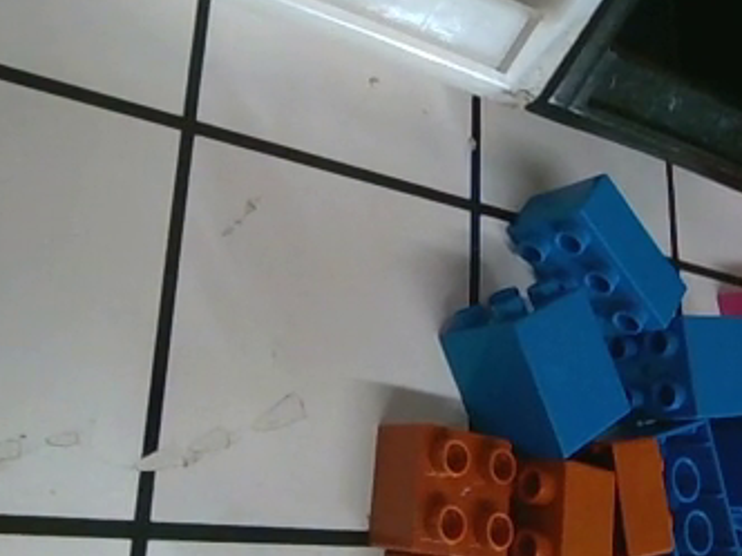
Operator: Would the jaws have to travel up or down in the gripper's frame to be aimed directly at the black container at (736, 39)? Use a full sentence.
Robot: For pointing at the black container at (736, 39), the required vertical shift in gripper coordinates is down.
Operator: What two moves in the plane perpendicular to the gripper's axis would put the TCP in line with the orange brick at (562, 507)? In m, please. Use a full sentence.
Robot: The sideways and vertical offset from the gripper's axis to the orange brick at (562, 507) is 0.062 metres right and 0.104 metres down.
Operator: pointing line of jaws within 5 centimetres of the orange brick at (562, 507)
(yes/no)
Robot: no
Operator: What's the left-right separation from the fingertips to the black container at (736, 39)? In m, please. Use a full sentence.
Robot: Relative to the jaws, the side-to-side position of the black container at (736, 39) is 0.158 metres right.
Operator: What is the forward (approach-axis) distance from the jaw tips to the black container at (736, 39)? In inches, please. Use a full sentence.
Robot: The forward distance from the fingertips along the tool axis to the black container at (736, 39) is 10.2 inches.
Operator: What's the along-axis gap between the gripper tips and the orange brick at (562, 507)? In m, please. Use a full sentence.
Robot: The remaining forward travel before the fingers are even with the orange brick at (562, 507) is 0.100 metres.
